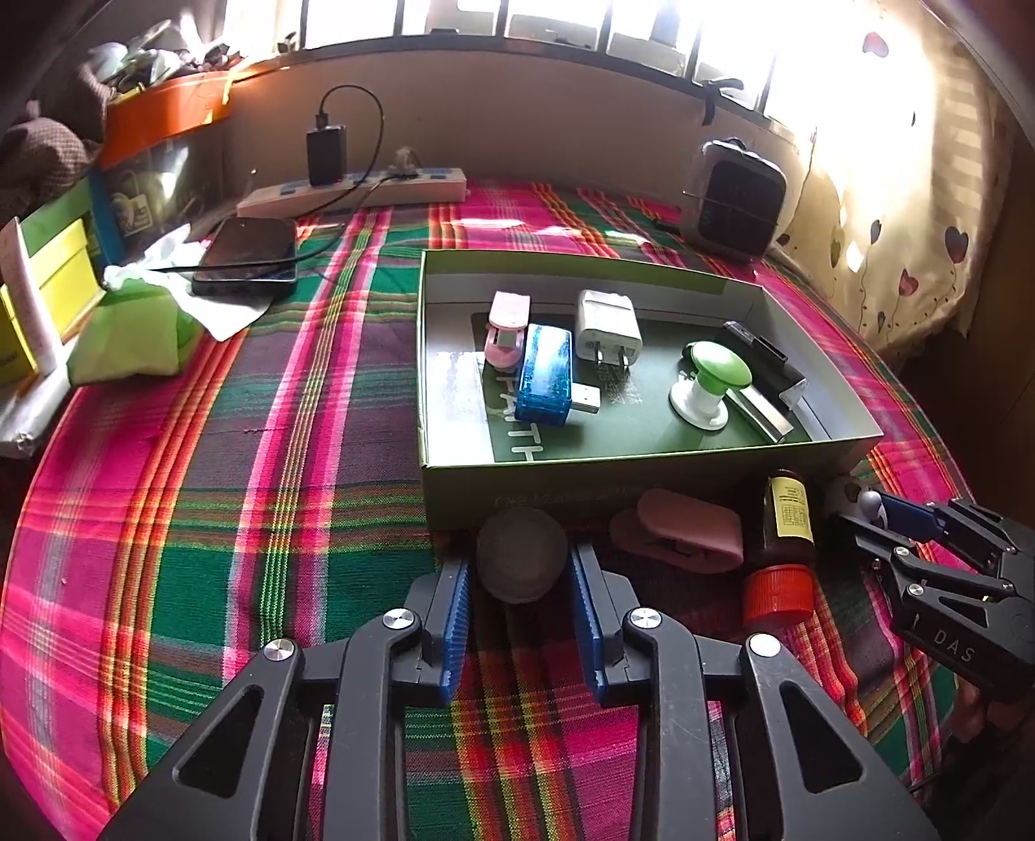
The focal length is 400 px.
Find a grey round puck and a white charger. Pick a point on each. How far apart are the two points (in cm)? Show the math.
Grey round puck: pixel (521, 570), depth: about 11.3 cm
White charger: pixel (609, 324), depth: about 19.4 cm
Difference in the image plane: about 10.7 cm
Depth difference = 19.4 - 11.3 = 8.1 cm
Distance = sqrt(difference in the image plane^2 + depth difference^2) = sqrt(10.7^2 + 8.1^2) = 13.4 cm
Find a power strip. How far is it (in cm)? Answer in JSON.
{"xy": [356, 191], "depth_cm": 33.1}
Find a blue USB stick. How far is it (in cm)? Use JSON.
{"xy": [547, 376], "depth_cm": 16.6}
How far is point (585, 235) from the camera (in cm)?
33.5
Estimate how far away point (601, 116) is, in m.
0.417
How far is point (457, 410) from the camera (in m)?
0.168
